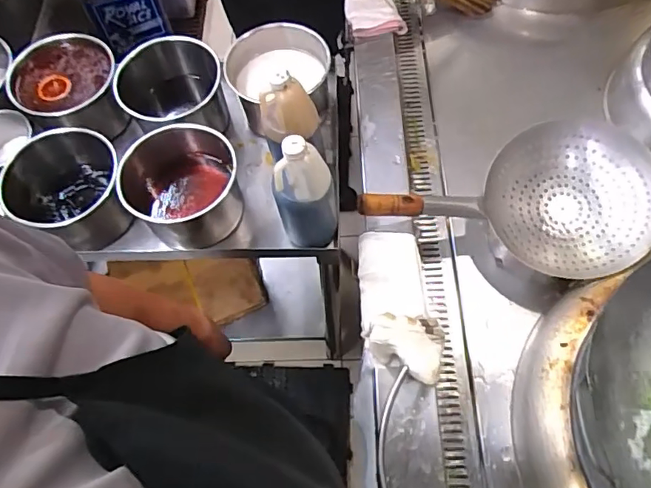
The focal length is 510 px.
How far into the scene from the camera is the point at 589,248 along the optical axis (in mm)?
783

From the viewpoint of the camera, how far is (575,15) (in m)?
1.044

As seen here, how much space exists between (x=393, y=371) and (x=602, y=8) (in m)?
0.938

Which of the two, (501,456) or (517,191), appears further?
(517,191)

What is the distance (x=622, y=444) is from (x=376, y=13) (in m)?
0.830

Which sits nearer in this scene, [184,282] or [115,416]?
[115,416]

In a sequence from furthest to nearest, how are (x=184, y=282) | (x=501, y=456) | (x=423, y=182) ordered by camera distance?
1. (x=184, y=282)
2. (x=423, y=182)
3. (x=501, y=456)

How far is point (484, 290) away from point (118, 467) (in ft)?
2.275

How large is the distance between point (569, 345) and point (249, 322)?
31.09 inches

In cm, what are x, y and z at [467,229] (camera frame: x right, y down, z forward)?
(24.2, -2.5, 87.1)

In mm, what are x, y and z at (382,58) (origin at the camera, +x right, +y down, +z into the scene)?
(107, -349, 964)

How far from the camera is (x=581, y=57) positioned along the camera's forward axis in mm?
1013

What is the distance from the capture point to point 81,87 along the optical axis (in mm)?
826

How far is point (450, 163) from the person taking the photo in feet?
3.186

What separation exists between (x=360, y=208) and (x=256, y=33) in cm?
36.4

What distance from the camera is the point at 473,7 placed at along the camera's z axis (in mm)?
1076

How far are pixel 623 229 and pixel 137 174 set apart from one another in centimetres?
73.4

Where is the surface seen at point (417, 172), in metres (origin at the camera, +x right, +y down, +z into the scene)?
(0.168, -0.130, 0.930)

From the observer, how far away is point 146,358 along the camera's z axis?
0.308 meters

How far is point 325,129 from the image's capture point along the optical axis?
0.909 m

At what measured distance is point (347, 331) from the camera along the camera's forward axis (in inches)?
57.77

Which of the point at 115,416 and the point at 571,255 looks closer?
the point at 115,416

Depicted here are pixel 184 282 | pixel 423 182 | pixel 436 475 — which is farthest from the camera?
pixel 184 282
